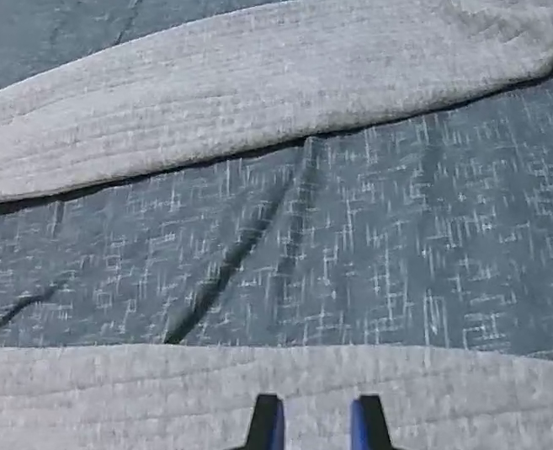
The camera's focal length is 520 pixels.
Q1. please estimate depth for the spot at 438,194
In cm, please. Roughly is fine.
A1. Approximately 27 cm.

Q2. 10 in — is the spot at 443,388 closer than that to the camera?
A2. yes

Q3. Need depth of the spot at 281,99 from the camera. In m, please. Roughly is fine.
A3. 0.33 m or so.

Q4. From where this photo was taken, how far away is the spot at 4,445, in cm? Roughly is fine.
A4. Roughly 24 cm from the viewpoint.

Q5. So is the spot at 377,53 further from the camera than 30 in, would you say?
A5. no

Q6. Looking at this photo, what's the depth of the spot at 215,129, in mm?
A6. Somewhere near 334 mm.

